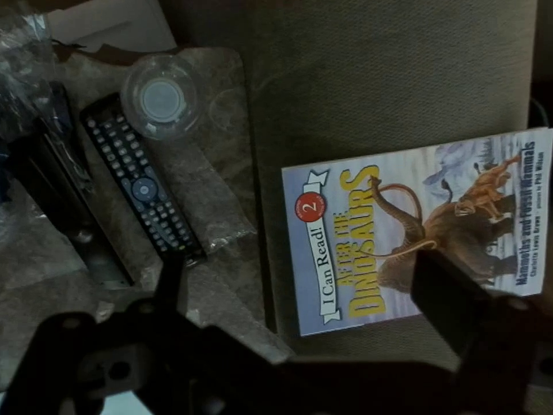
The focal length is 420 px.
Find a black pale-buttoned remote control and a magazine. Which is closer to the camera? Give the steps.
Black pale-buttoned remote control: pixel (117, 140), depth ≈ 43.4 cm
Magazine: pixel (449, 197), depth ≈ 35.8 cm
Comparison: 35.8 < 43.4
Answer: magazine
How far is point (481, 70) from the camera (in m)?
0.343
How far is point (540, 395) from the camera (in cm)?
39.4
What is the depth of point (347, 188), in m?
0.347
